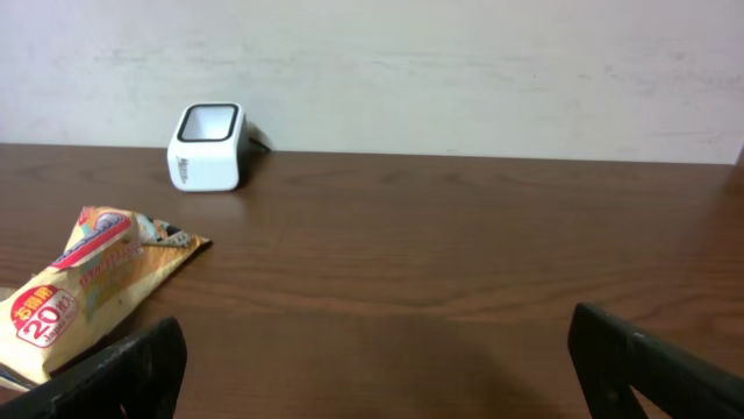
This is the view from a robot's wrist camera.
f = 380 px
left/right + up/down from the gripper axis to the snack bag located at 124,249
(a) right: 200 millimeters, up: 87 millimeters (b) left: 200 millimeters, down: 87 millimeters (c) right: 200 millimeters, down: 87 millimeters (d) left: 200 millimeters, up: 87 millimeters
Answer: (b) left: 200 millimeters, down: 87 millimeters
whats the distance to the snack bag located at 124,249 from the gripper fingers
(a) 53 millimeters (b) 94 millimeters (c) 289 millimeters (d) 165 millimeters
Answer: (c) 289 millimeters
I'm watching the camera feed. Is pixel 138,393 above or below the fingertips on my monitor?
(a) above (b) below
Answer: (b) below
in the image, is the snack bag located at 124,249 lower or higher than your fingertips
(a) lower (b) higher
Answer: (b) higher
